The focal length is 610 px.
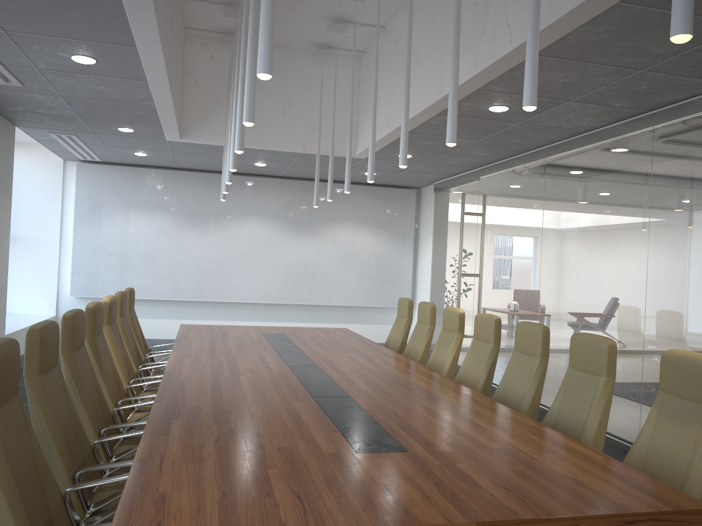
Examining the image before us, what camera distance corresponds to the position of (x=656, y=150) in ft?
20.0

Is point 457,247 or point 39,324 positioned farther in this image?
point 457,247

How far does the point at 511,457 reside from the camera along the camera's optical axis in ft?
9.76

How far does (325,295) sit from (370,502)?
998 centimetres

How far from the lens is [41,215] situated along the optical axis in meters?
11.2

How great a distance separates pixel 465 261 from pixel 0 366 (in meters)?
8.65

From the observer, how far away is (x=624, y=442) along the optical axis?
20.8 ft

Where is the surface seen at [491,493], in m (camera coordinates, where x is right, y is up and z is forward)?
(0.58, -0.94, 2.48)

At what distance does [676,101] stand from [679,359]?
11.0 feet

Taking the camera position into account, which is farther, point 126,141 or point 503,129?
point 126,141

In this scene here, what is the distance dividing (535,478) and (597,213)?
4970 millimetres

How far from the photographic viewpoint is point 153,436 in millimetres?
3039

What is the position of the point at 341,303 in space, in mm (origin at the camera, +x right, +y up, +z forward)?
(-188, -816, 12370)

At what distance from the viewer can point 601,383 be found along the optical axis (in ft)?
13.1

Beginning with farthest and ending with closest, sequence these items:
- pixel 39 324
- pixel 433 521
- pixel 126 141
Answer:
pixel 126 141 > pixel 39 324 > pixel 433 521

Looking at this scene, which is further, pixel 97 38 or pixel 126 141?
pixel 126 141

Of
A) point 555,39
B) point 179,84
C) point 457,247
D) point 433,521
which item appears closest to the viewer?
point 433,521

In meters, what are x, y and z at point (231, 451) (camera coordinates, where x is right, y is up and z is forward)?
(-0.57, -0.89, 2.87)

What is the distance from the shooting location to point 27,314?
11146mm

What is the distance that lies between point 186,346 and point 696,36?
5.13 metres

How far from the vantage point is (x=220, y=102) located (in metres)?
8.85

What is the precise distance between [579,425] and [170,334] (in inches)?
364

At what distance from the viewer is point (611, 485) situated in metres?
2.65
